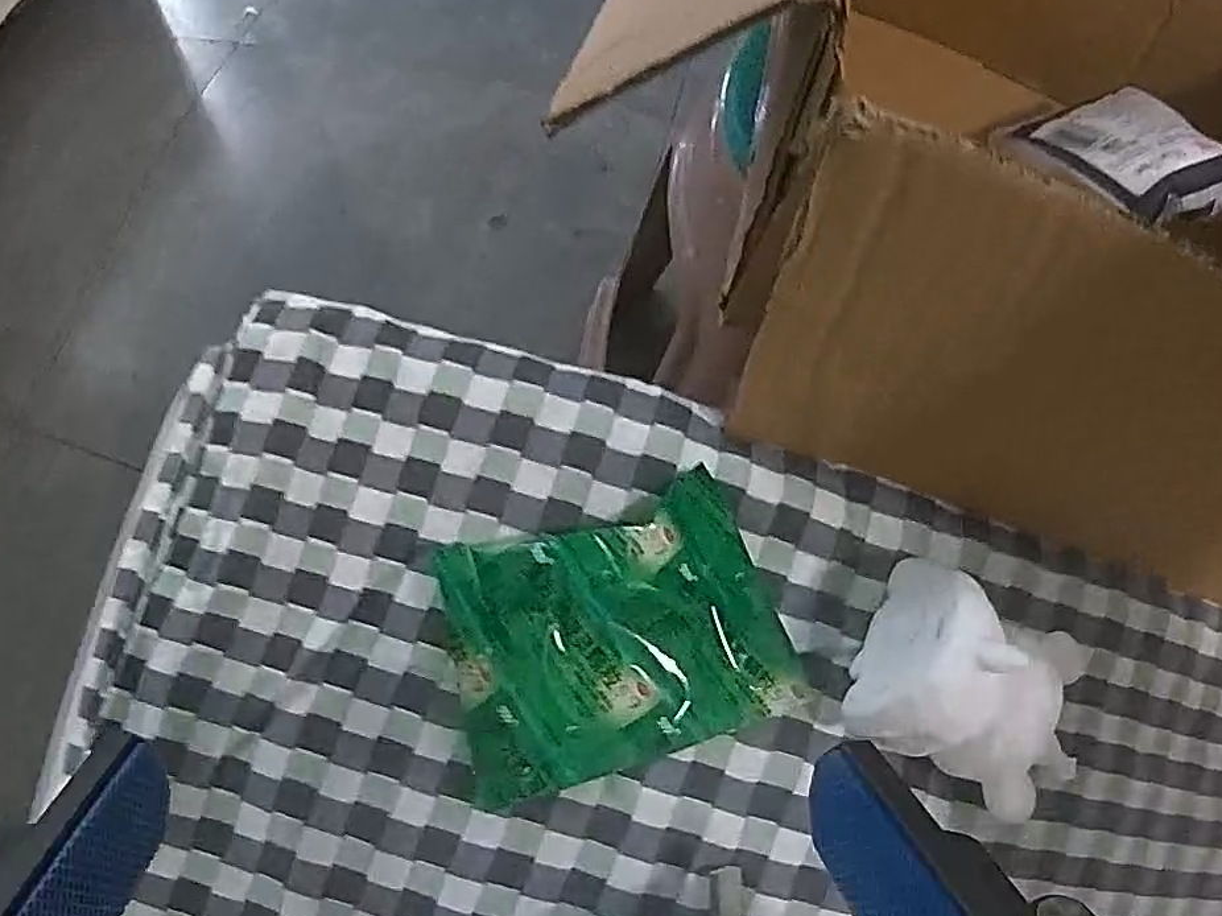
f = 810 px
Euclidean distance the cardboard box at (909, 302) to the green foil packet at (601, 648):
11.6 cm
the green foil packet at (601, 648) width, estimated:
8.5 cm
